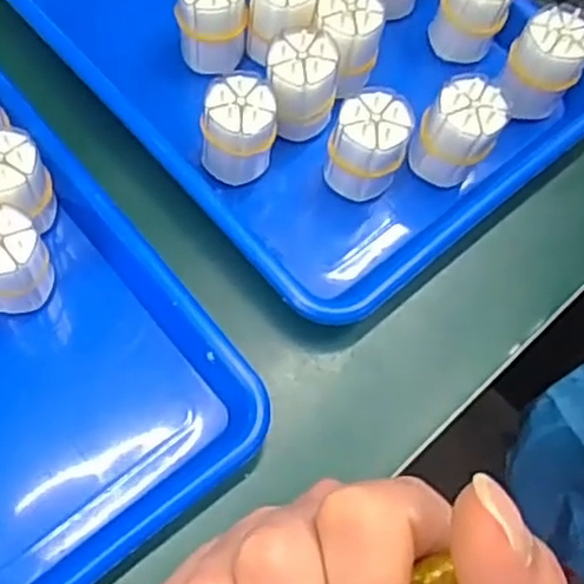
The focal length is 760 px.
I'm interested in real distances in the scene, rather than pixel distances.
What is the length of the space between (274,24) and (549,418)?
1.401 ft

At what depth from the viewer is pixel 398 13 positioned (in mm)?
521

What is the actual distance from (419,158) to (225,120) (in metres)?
0.127

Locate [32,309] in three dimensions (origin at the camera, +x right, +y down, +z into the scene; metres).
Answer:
(-0.142, 0.010, 0.401)

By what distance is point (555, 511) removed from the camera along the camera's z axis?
0.747 metres

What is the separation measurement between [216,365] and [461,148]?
0.177 m

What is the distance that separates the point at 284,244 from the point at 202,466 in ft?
0.468

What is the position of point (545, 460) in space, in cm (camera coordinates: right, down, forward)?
(23.2, 15.6, 72.4)

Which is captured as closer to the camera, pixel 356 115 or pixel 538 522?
pixel 356 115

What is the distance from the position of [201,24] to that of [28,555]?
30.7 centimetres

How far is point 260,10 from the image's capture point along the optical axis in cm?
44.7

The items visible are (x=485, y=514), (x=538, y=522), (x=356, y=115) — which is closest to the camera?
(x=485, y=514)

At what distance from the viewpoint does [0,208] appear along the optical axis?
0.369 m

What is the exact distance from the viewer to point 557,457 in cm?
70.8

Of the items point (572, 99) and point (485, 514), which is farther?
point (572, 99)

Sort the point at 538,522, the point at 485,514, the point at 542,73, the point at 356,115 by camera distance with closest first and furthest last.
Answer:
the point at 485,514
the point at 356,115
the point at 542,73
the point at 538,522

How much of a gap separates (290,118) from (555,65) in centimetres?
15.0

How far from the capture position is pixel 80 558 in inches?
14.74

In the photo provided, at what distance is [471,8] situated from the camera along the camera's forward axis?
46.0 cm

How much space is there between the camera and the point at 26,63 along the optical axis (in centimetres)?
49.4

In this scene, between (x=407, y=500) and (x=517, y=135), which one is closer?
(x=407, y=500)

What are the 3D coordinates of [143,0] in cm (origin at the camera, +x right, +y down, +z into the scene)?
(-10.6, -20.6, 53.6)

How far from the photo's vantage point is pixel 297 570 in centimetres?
17.7
